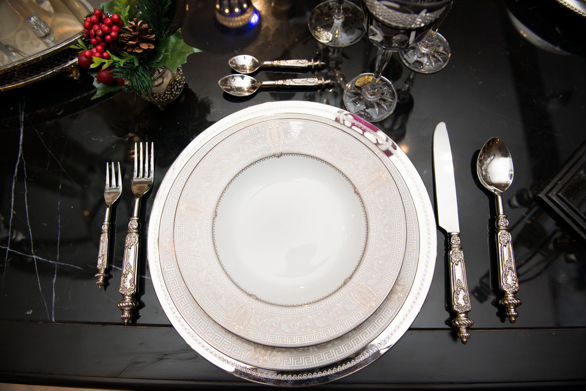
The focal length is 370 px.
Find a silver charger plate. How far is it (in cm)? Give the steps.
Pixel: (330, 350)
Edge pixels: (169, 318), (431, 210)
Apparent size = √((431 − 169)² + (318 − 210)²) = 283 px
Physical size ≈ 29.2 cm
Depth = focal length × physical size / apparent size = 370 × 29.2 / 283 = 38.2 cm
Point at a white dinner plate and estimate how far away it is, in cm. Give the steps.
Pixel: (288, 230)
Edge pixels: (184, 165), (388, 292)
Apparent size = √((388 − 184)² + (292 − 165)²) = 240 px
Physical size ≈ 25.9 cm
Depth = focal length × physical size / apparent size = 370 × 25.9 / 240 = 39.9 cm
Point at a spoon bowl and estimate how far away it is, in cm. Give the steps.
Pixel: (495, 166)
Edge pixels: (493, 137), (497, 193)
Apparent size = √((497 − 493)² + (193 − 137)²) = 56 px
Physical size ≈ 6.7 cm
Depth = focal length × physical size / apparent size = 370 × 6.7 / 56 = 44.3 cm
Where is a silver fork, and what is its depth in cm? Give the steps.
Pixel: (133, 230)
Edge pixels: (125, 323), (146, 144)
Apparent size = √((146 − 125)² + (323 − 144)²) = 180 px
Physical size ≈ 20.5 cm
Depth = focal length × physical size / apparent size = 370 × 20.5 / 180 = 42.1 cm
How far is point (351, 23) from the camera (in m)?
0.502
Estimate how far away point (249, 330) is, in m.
0.361
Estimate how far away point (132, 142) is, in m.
0.481
